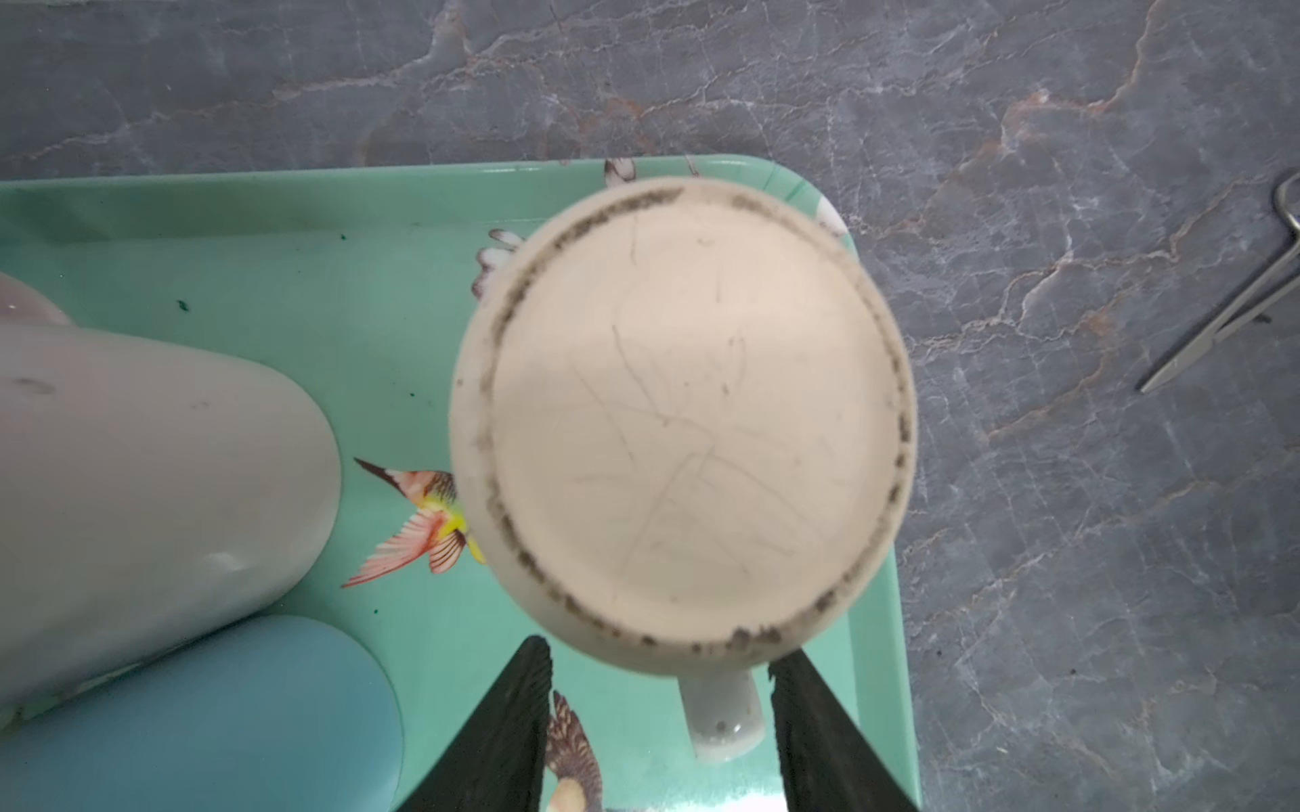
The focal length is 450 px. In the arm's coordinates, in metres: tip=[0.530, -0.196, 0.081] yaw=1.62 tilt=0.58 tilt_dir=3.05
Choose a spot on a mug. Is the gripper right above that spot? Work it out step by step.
Mug: at (683, 398)
Going straight down, the gripper lands at: (643, 577)
Gap right in the image ≈ 0.000 m
Gap up in the image ≈ 0.048 m
Image right, in the arm's axes = (cos(yaw), sin(yaw)) = (cos(1.62), sin(1.62)) = (-0.049, 0.999)
Image up, in the arm's axes = (-sin(yaw), cos(yaw)) = (-0.999, -0.049)
Move = gap right × image right + gap up × image up = 0.000 × (-0.049, 0.999) + 0.048 × (-0.999, -0.049) = (-0.048, -0.002) m
New position = tip + move = (0.530, -0.196) + (-0.048, -0.002) = (0.482, -0.198) m
Distance to move = √((-0.048)² + (-0.002)²) = 0.048 m
Lined up (within 0.02 m)? 0.048 ≥ 0.02, so no
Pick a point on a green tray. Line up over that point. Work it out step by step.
Green tray: at (313, 275)
Going straight down, the gripper lands at: (643, 577)
Gap right in the image ≈ -0.115 m
Gap up in the image ≈ 0.099 m
Image right, in the arm's axes = (cos(yaw), sin(yaw)) = (cos(1.62), sin(1.62)) = (-0.049, 0.999)
Image up, in the arm's axes = (-sin(yaw), cos(yaw)) = (-0.999, -0.049)
Move = gap right × image right + gap up × image up = -0.115 × (-0.049, 0.999) + 0.099 × (-0.999, -0.049) = (-0.093, -0.120) m
New position = tip + move = (0.530, -0.196) + (-0.093, -0.120) = (0.437, -0.316) m
Distance to move = √((-0.093)² + (-0.120)²) = 0.152 m
Already lined up (within 0.02 m)? 0.152 ≥ 0.02, so no
